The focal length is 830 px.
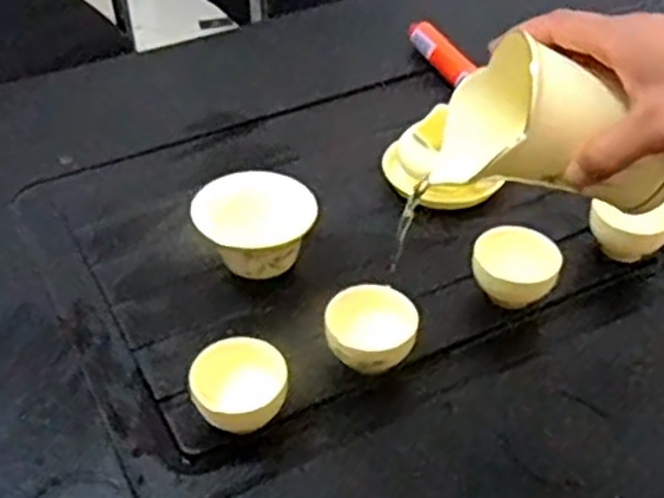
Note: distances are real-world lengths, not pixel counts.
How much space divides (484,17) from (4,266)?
646 mm

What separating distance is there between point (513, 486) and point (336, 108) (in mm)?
448

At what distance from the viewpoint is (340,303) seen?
542 mm

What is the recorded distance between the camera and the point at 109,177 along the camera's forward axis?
2.374 feet

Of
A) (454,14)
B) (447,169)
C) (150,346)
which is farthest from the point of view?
(454,14)

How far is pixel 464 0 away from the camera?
1.009 meters

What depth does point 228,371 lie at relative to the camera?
50.8 cm

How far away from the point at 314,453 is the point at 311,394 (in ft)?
0.157

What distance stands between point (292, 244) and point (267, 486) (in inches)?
6.67

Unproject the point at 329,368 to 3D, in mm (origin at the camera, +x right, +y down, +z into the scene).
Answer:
(-1, 82, 568)

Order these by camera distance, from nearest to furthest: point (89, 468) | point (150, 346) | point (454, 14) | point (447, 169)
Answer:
point (447, 169) < point (89, 468) < point (150, 346) < point (454, 14)

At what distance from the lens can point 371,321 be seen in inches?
21.23

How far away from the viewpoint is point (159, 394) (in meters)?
0.545

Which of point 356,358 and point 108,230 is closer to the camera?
point 356,358

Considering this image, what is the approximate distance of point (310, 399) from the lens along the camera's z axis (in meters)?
0.552

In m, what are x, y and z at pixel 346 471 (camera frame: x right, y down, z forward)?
(0.009, 0.135, 0.505)

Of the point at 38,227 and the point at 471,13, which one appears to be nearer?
the point at 38,227

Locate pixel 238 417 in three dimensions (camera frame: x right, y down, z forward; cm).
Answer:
(-5.5, 10.0, 49.0)

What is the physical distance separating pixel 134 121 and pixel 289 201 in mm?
276

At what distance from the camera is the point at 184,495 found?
486mm

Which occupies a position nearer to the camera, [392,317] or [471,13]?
[392,317]

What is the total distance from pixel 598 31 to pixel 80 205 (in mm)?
448

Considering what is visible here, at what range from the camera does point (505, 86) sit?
42.5 cm
